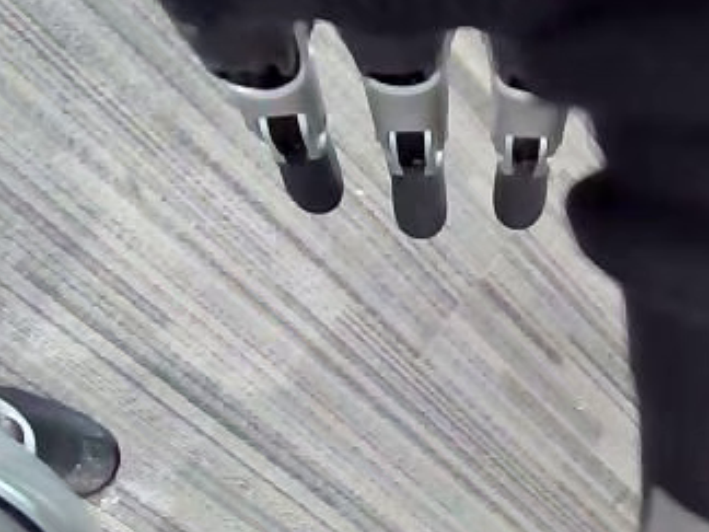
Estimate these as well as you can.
* **nearest to cam (the surface at (x=171, y=38)|the surface at (x=598, y=128)):** surface at (x=598, y=128)
* **farther of the surface at (x=25, y=465) and the surface at (x=158, y=316):** surface at (x=158, y=316)
* **Euclidean the surface at (x=158, y=316)–the surface at (x=598, y=128) (millimeters):** 582
